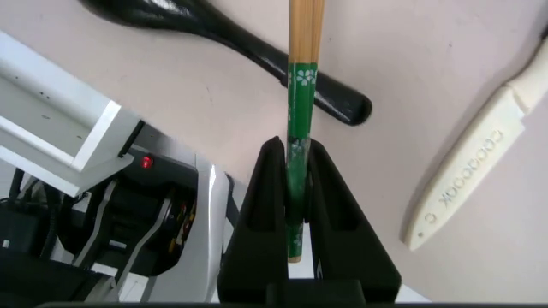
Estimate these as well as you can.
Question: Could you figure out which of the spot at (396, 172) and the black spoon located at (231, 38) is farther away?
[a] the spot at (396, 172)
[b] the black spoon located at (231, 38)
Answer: a

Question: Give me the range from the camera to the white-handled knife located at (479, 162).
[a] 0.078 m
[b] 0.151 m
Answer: b

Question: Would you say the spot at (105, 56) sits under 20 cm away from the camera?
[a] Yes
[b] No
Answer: a

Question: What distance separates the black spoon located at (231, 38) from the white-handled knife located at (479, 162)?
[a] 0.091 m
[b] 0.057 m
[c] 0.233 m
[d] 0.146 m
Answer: d

